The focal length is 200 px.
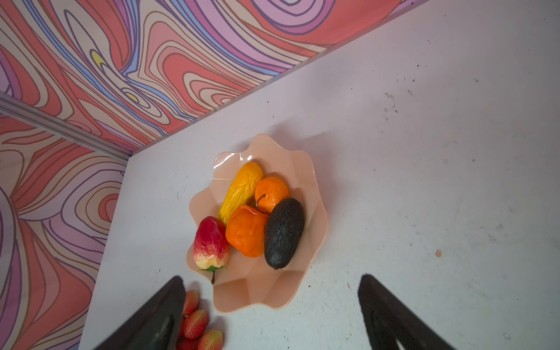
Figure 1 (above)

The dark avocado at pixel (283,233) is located 17.5 cm from the end effector's fingertips.
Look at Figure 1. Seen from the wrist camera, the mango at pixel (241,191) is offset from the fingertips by 4.7 cm left.
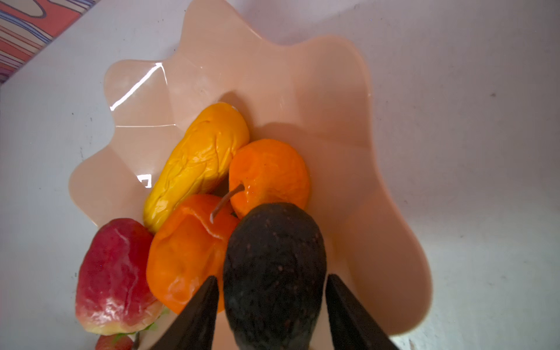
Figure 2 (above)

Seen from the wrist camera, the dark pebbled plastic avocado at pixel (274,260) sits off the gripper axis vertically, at 2.1 cm up.
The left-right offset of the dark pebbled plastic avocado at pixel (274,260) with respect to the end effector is 0.3 cm right.
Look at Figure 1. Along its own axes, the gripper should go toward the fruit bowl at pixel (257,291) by 1.5 cm left and 17.7 cm down.
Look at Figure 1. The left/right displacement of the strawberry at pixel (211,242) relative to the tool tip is 8.8 cm left.
